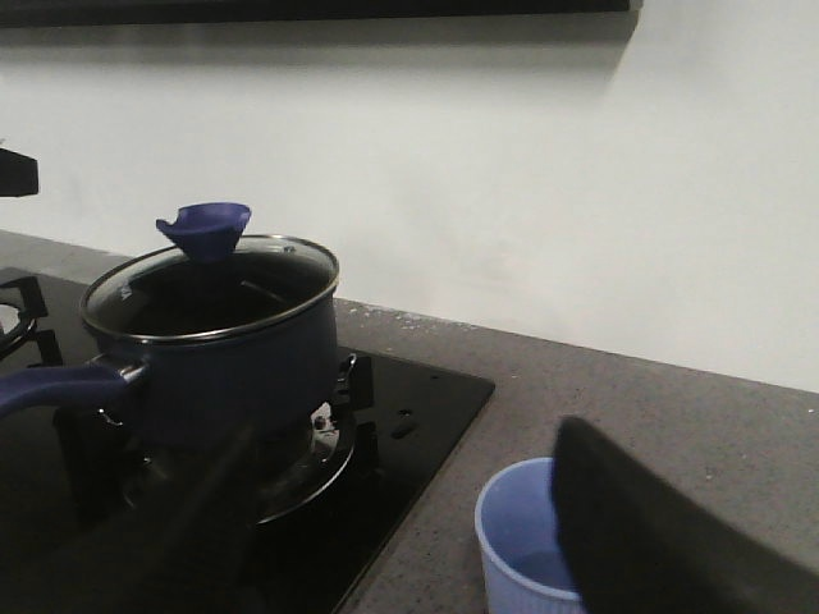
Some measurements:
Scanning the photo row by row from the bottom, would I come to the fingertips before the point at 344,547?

no

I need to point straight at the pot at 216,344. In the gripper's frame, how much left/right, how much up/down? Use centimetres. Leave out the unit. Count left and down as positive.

11.4, 8.7

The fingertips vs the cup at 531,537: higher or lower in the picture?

higher

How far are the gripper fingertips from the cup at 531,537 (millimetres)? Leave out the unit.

44

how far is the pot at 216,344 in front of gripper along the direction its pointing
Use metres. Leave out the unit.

0.234

